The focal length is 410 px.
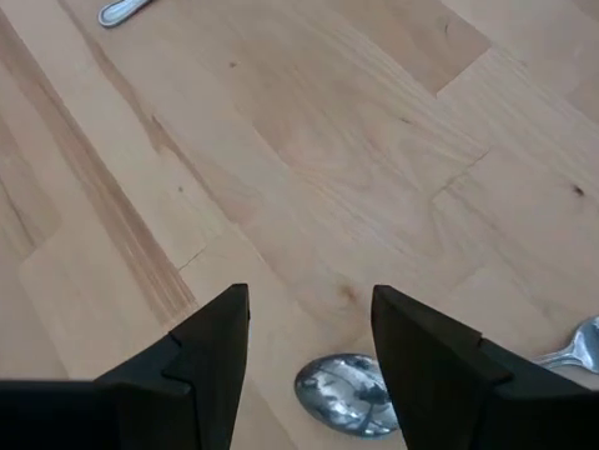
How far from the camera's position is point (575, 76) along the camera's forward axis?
236mm

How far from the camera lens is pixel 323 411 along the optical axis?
20.9 centimetres

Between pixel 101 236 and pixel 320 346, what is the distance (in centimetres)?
15.8

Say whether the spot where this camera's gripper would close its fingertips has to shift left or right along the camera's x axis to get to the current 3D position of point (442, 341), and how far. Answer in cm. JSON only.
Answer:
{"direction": "right", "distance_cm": 2.2}

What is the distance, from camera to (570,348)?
0.20m

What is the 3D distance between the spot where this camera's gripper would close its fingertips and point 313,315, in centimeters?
12.0

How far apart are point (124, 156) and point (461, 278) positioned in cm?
22.6

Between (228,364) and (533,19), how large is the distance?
0.27 meters

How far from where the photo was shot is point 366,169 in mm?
242

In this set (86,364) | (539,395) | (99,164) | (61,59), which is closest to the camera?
(539,395)

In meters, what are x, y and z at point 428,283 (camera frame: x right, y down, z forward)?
(0.069, 0.031, 0.221)

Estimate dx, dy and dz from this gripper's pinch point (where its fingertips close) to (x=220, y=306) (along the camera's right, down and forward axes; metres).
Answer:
(-0.021, -0.001, -0.023)

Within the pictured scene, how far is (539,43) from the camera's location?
0.24 meters

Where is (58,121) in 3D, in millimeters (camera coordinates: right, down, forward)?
(-180, -77, 287)

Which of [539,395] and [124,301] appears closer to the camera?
[539,395]

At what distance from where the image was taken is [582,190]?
0.22 metres

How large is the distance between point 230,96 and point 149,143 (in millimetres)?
64

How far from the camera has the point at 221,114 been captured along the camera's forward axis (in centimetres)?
26.6

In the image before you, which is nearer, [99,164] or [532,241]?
[532,241]

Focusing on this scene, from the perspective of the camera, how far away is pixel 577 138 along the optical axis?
0.746 feet

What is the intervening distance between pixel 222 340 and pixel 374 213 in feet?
0.57

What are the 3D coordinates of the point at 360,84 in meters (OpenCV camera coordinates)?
(0.037, -0.088, 0.256)

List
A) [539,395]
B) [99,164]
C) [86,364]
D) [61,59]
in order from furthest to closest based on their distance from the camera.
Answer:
[61,59], [99,164], [86,364], [539,395]

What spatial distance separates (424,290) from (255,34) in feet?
0.66

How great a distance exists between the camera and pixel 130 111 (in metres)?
0.28

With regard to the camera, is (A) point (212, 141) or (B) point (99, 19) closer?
(A) point (212, 141)

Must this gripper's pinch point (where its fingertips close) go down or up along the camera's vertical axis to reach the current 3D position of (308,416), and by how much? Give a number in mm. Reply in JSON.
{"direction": "down", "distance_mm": 82}
